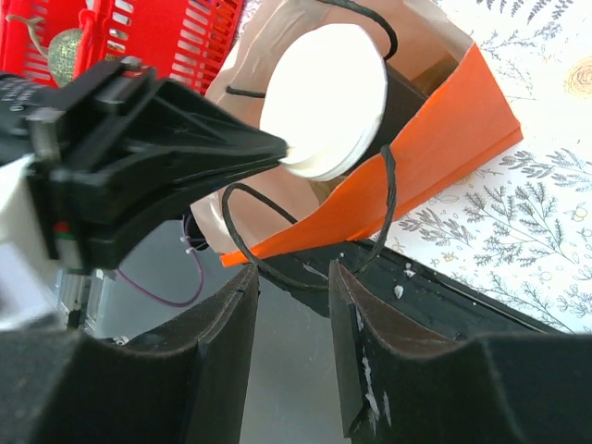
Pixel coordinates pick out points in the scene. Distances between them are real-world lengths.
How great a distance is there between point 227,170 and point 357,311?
0.13m

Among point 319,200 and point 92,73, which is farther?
point 319,200

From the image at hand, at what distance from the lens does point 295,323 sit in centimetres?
55.2

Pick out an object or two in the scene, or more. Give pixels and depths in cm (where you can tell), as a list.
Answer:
- bag (444,139)
- lid (324,103): 20.1 cm

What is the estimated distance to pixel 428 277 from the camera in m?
0.44

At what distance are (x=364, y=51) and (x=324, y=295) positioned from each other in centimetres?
38.3

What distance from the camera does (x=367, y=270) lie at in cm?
48.3

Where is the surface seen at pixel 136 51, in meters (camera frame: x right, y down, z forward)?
(-0.214, -0.233, 0.481)

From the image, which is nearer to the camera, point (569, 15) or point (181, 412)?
point (181, 412)

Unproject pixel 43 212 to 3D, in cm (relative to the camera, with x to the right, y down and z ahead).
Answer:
(-9.7, -0.5, 13.8)

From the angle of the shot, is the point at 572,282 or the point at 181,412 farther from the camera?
the point at 572,282

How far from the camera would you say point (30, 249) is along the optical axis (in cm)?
12.9

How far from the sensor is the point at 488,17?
1.274ft

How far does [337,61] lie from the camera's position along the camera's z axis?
19.4 centimetres

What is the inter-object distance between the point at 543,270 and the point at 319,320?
286 mm

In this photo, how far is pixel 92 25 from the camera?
41.9cm

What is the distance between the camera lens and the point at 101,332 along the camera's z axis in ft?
2.98

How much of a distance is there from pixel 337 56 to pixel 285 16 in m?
0.13
